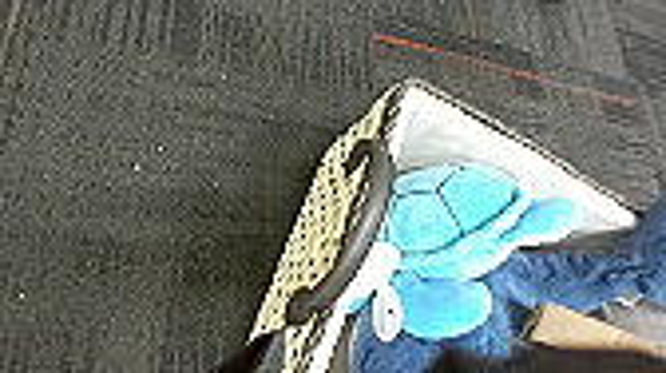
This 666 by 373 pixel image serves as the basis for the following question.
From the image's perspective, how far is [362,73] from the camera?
513 millimetres

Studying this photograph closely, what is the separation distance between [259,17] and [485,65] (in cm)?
39.0

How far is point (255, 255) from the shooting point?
0.390 metres

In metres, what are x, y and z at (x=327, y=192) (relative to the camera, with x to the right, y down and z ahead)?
(-0.001, -0.004, 0.357)

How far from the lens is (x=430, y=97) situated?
1.008 feet

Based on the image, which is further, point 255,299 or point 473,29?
point 473,29

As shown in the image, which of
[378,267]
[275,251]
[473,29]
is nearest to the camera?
[378,267]

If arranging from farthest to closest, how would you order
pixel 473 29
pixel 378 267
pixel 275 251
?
1. pixel 473 29
2. pixel 275 251
3. pixel 378 267

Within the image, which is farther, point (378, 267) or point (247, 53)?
point (247, 53)

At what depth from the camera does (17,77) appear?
0.356 m

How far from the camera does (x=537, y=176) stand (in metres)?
0.345

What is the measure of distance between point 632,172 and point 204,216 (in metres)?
0.790

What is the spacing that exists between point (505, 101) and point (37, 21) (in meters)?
0.657

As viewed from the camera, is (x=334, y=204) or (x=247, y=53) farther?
(x=247, y=53)

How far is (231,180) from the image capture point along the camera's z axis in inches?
15.91

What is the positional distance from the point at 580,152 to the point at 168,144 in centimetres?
68.7

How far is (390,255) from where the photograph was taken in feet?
0.950

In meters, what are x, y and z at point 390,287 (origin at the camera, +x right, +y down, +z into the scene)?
(0.053, 0.079, 0.306)

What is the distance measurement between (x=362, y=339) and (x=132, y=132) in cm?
31.5

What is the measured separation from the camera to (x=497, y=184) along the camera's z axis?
30.3 cm

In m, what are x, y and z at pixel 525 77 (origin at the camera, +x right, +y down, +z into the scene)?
(0.359, -0.217, 0.645)

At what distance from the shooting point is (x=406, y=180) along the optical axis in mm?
327

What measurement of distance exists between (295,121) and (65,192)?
257 mm
